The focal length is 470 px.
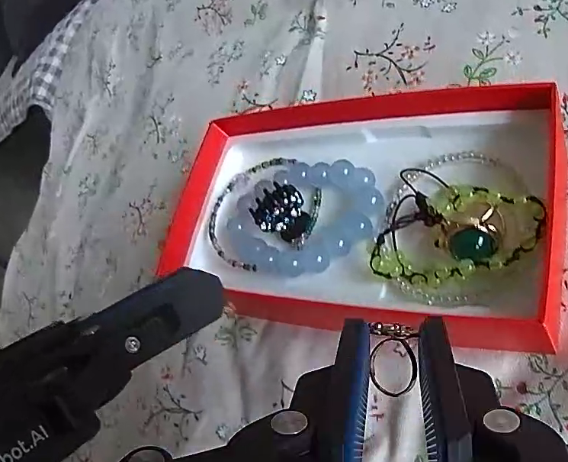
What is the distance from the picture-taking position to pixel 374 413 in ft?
0.639

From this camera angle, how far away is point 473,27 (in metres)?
0.234

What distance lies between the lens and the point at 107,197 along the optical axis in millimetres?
410

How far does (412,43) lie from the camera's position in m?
0.255

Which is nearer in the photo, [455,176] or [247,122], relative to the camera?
[455,176]

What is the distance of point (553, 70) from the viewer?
0.198m

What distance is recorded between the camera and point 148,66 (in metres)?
0.479

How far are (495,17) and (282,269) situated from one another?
0.182 meters

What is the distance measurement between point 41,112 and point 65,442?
0.817 m

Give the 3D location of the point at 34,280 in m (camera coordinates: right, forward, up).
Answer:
(-0.279, 0.465, -0.055)

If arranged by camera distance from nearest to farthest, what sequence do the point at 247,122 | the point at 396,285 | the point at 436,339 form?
the point at 436,339, the point at 396,285, the point at 247,122

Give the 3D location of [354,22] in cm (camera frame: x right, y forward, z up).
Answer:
(4.3, 29.1, 13.9)

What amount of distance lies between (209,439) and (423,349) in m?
0.181

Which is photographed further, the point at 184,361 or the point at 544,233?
the point at 184,361

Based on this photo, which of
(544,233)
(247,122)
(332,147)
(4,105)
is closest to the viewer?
(544,233)

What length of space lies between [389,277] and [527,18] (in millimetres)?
168

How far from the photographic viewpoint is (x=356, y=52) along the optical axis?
28.0 cm

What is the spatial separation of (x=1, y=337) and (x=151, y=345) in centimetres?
48.0

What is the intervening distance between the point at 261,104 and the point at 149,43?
247mm

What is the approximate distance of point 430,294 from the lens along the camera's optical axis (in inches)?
6.42

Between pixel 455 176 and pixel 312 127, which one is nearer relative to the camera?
pixel 455 176

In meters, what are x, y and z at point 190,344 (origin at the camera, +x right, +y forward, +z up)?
(-0.057, 0.269, -0.066)

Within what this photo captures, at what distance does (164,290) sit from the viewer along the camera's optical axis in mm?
153
